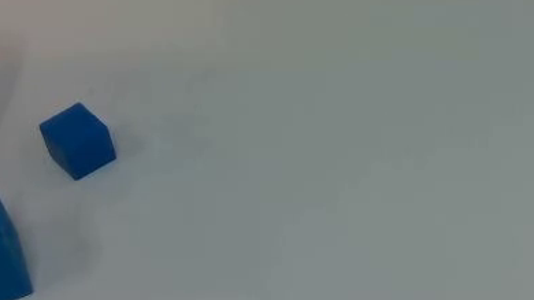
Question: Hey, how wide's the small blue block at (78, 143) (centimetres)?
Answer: Something like 3.6 centimetres.

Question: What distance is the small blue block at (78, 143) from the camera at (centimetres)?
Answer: The small blue block at (78, 143) sits about 49.8 centimetres away.

